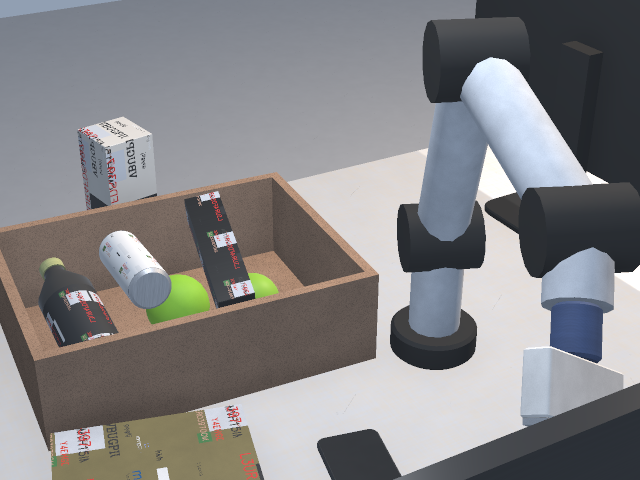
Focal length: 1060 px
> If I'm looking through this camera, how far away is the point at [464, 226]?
Approx. 1188 mm
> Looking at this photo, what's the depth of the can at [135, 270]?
Approx. 1240 mm
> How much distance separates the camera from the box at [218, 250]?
Approx. 1288 mm
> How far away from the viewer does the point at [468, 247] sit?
Approx. 1202 mm
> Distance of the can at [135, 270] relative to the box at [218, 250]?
Approx. 107 mm
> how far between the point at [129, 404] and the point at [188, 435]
Approx. 85 mm
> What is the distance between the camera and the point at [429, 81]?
Approx. 1048 mm
